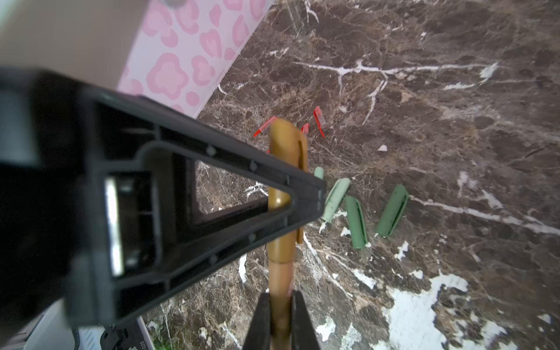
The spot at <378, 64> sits 11.7in from the camera.
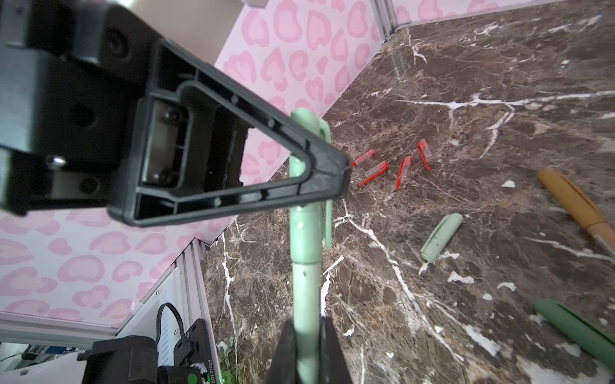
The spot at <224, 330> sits 13.7in from the camera.
